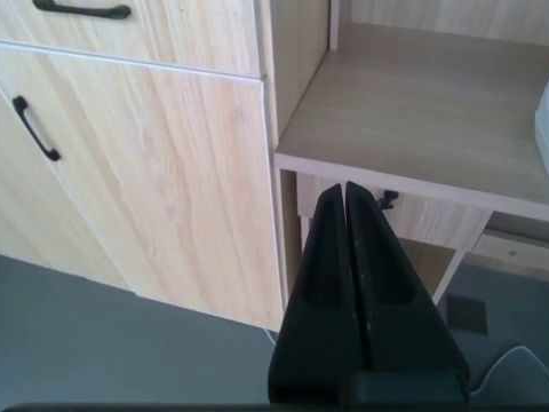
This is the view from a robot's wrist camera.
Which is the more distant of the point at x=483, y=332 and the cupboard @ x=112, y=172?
The farther one is the point at x=483, y=332.
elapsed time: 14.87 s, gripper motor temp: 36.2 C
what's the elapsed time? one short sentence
The elapsed time is 14.87 s.
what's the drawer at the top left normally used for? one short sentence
It's used for storing things.
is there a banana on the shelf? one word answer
No
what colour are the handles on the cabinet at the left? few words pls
Black
